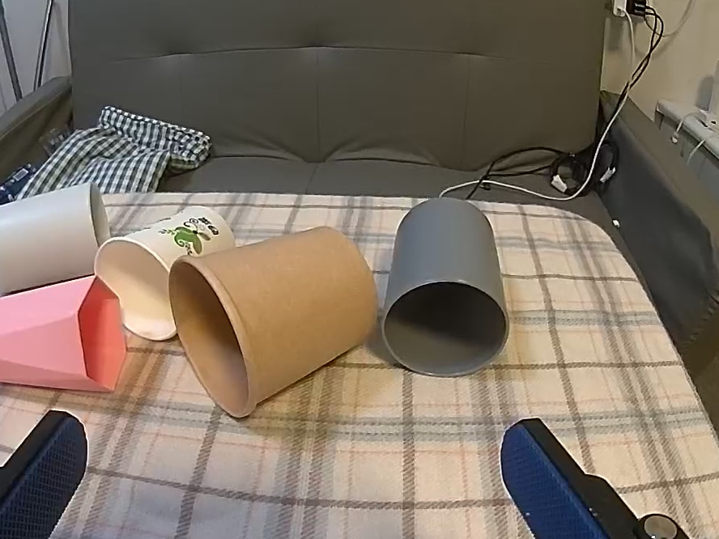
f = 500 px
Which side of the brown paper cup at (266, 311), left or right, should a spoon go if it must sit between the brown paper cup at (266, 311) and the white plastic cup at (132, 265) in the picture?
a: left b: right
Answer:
a
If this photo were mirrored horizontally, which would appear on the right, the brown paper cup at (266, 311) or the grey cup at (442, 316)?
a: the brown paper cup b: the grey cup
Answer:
a
